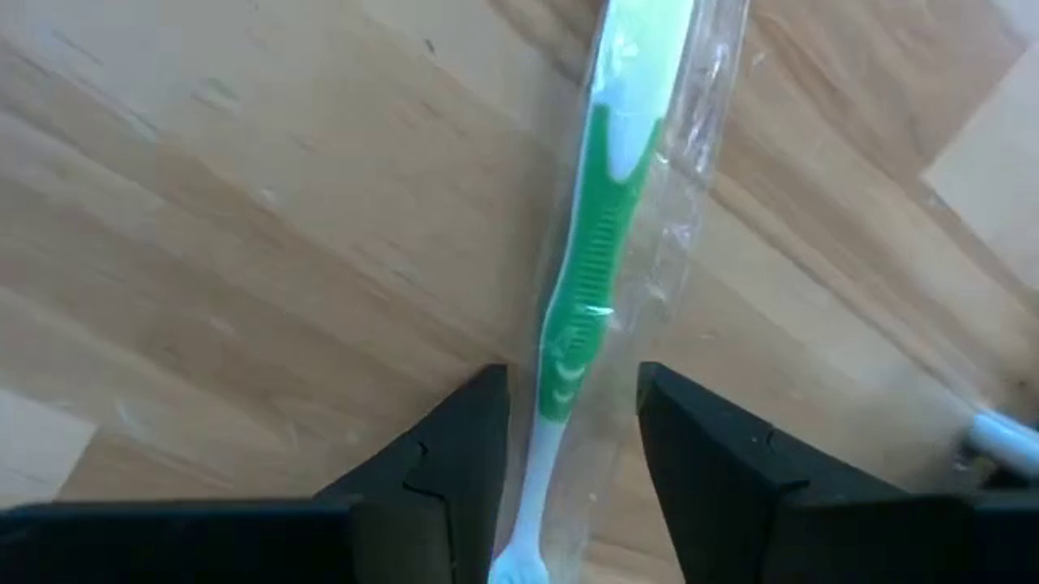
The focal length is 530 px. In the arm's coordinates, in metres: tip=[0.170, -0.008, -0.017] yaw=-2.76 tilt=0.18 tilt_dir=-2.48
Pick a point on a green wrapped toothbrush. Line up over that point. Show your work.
Green wrapped toothbrush: at (588, 278)
Going straight down, the gripper lands at: (580, 380)
Gap right in the image: about -0.003 m
Gap up in the image: about 0.026 m
Image right, in the arm's axes = (cos(yaw), sin(yaw)) = (cos(-2.76), sin(-2.76)) = (-0.928, -0.372)
Image up, in the arm's axes = (-sin(yaw), cos(yaw)) = (0.372, -0.928)
Move = gap right * image right + gap up * image up = -0.003 * (-0.928, -0.372) + 0.026 * (0.372, -0.928) = (0.012, -0.023) m
New position = tip + move = (0.170, -0.008) + (0.012, -0.023) = (0.182, -0.031) m
Distance to move = sqrt(0.012^2 + (-0.023)^2) = 0.026 m
Lined up before moving (within 0.02 m)? 0.026 >= 0.02, so no
